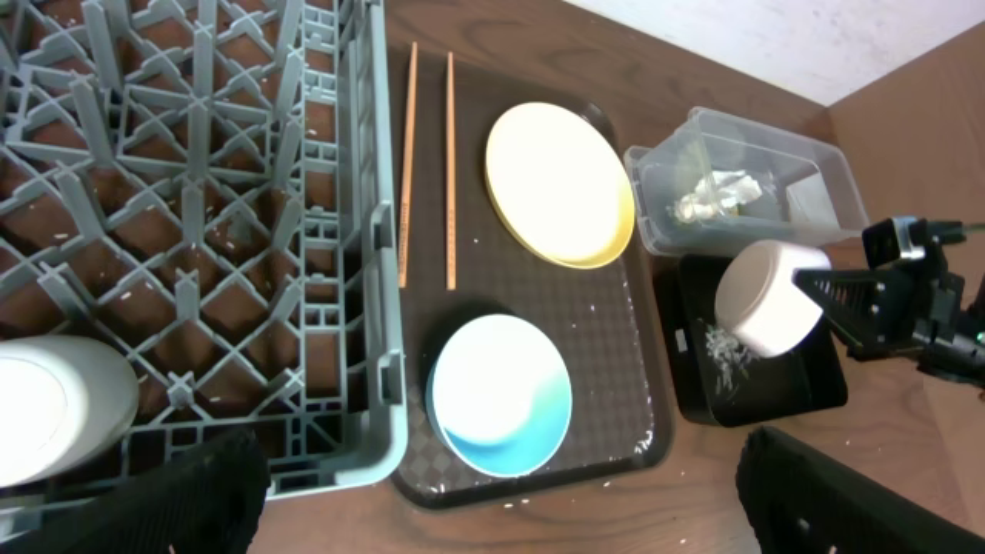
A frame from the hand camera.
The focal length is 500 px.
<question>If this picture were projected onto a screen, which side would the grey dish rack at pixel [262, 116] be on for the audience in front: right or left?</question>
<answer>Left</answer>
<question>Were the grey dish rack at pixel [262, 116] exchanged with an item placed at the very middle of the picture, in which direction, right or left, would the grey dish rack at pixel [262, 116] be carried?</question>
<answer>Right</answer>
